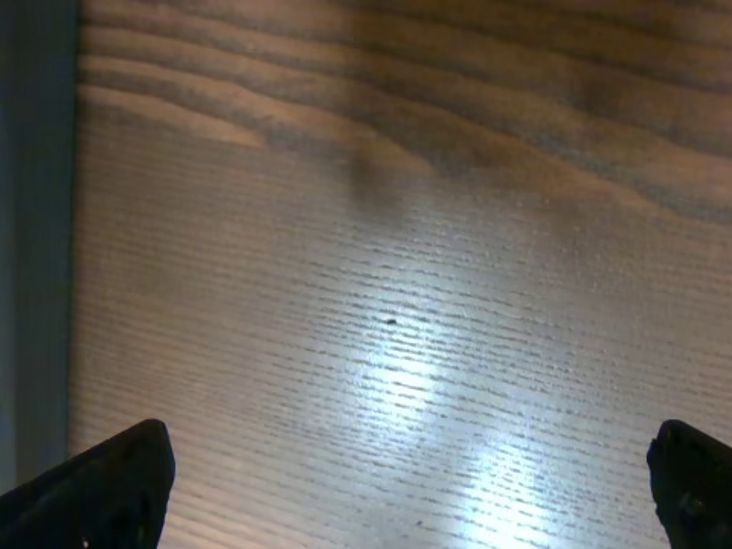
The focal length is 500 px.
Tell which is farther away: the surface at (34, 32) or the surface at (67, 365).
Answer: The surface at (67, 365).
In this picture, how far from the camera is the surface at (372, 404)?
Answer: Roughly 7.5 inches.
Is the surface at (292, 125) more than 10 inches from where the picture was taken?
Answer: No.
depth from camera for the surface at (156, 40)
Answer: Roughly 6.9 inches.
